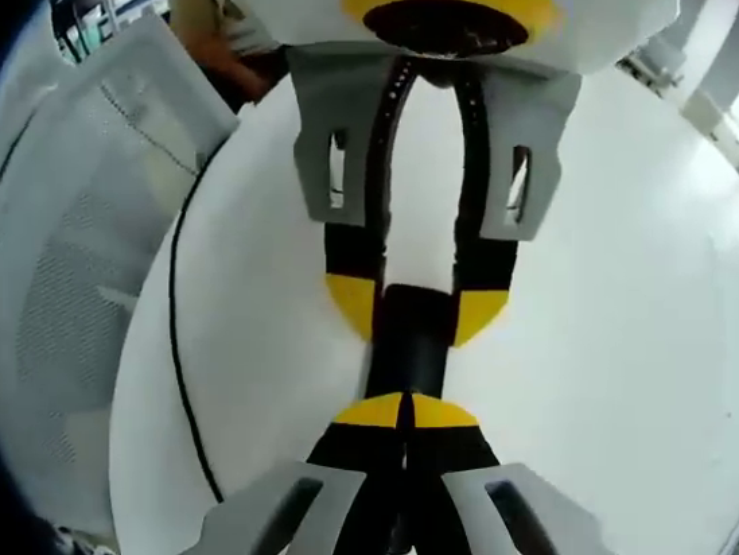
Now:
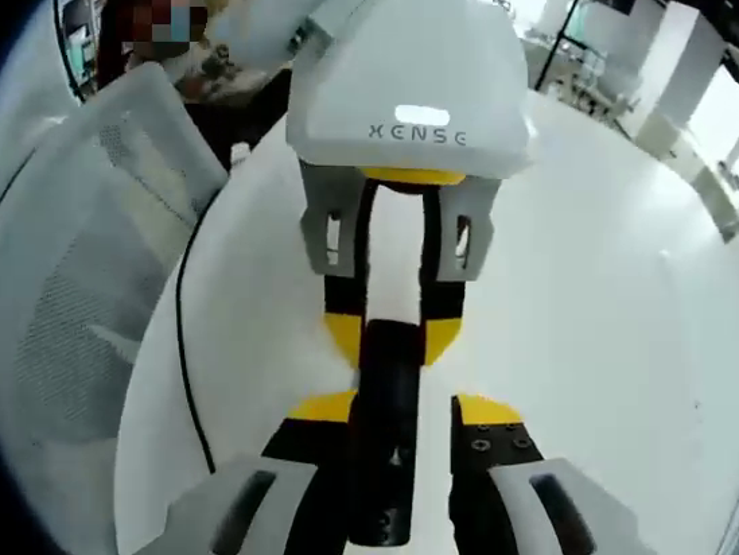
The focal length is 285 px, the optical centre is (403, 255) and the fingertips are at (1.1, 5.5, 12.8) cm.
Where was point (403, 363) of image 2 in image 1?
[427, 337]
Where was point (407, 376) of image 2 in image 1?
[431, 355]
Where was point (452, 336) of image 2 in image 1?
[494, 312]
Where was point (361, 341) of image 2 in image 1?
[374, 310]
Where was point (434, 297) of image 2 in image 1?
[474, 259]
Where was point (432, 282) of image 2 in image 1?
[474, 239]
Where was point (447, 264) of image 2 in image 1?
[495, 216]
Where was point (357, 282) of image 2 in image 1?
[370, 233]
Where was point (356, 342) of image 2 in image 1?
[367, 312]
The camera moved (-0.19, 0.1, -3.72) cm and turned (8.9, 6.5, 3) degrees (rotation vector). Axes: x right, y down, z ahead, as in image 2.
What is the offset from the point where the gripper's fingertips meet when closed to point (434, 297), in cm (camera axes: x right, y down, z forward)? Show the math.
Match in image 1: (474, 259)
Lens distortion: small
With the camera's turn undone = (474, 259) rotated by (-8.9, -6.5, -3) degrees = (442, 300)
Disparity in x = 442 − 434 = 8 px, too small to triangulate
Depth ≈ 14.6 cm
Right of the camera = (x − centre x) × depth ÷ focal length = (434 − 403) × 14.6 ÷ 285 = 1.6 cm
Down from the camera = (y − centre y) × depth ÷ focal length = (297 − 255) × 14.6 ÷ 285 = 2.2 cm
Offset = (right, down, depth) − fingertips = (1.6, 2.2, 14.6) − (1.1, 5.5, 12.8) = (0.5, -3.3, 1.8) cm
Between the fingers? no
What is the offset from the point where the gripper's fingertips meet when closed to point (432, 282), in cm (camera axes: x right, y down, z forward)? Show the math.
Match in image 1: (474, 239)
Lens distortion: small
With the camera's turn undone = (474, 239) rotated by (-8.9, -6.5, -3) degrees = (441, 280)
Disparity in x = 441 − 432 = 9 px, too small to triangulate
Depth ≈ 14.3 cm
Right of the camera = (x − centre x) × depth ÷ focal length = (432 − 403) × 14.3 ÷ 285 = 1.5 cm
Down from the camera = (y − centre y) × depth ÷ focal length = (282 − 255) × 14.3 ÷ 285 = 1.4 cm
Offset = (right, down, depth) − fingertips = (1.5, 1.4, 14.3) − (1.1, 5.5, 12.8) = (0.4, -4.1, 1.5) cm
Between the fingers? no
